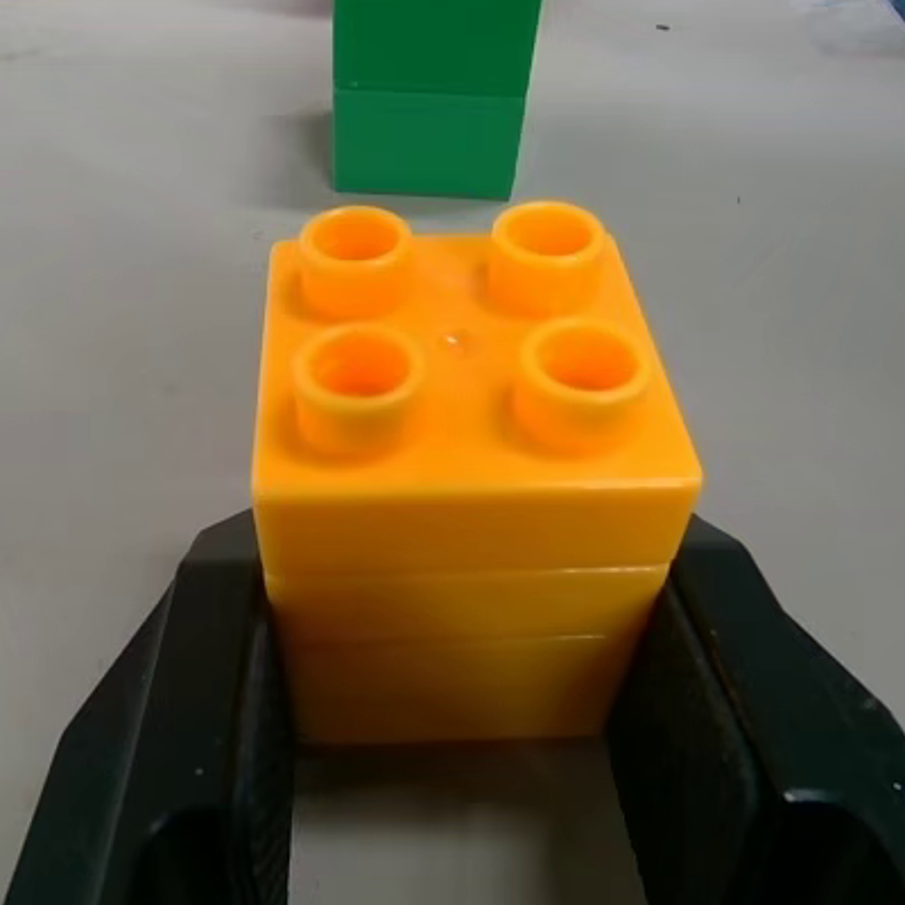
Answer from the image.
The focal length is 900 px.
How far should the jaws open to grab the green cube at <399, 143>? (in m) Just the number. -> 0.017
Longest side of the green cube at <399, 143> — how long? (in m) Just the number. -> 0.030
